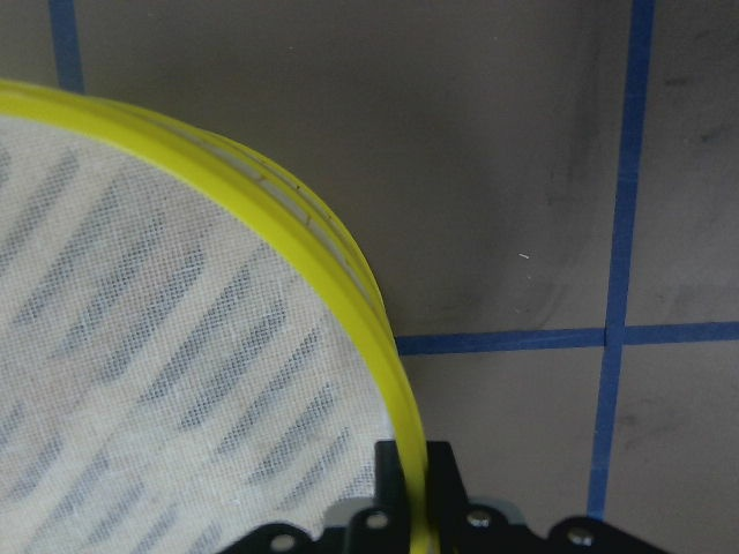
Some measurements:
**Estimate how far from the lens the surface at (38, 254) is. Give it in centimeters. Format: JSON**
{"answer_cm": 14.6}

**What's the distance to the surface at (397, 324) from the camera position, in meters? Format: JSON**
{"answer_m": 0.254}

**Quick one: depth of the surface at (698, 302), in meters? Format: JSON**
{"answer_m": 0.263}

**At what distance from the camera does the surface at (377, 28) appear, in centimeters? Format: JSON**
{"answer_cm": 22.2}

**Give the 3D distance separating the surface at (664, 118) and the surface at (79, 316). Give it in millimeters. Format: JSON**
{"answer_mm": 246}

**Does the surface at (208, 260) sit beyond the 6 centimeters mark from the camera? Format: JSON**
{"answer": true}

